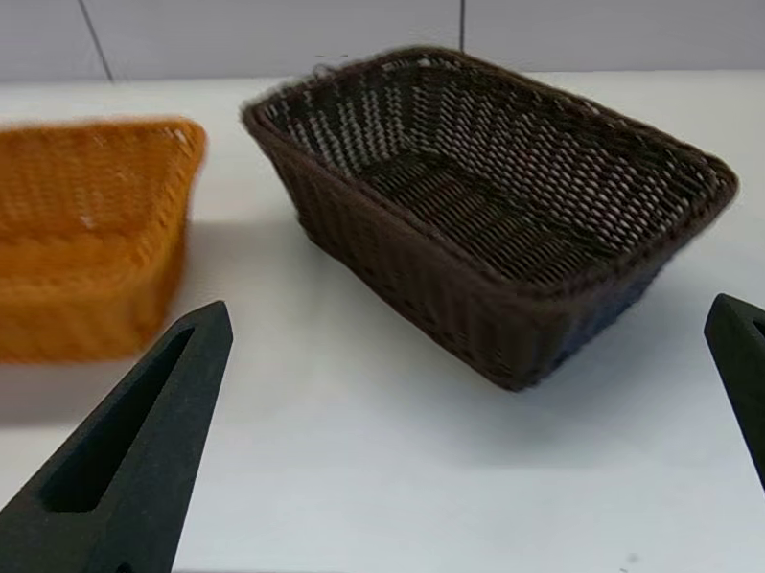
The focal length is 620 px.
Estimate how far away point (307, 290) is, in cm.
41.5
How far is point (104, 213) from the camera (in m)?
0.46
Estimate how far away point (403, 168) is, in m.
0.50
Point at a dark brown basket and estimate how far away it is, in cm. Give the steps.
Location: (491, 205)
Edges: (377, 294), (543, 83)
Apparent size = √((543 − 377)² + (294 − 83)²) = 268 px
Real size ≈ 18.1 cm
Depth = focal length × real size / apparent size = 620 × 18.1 / 268 = 41.9 cm
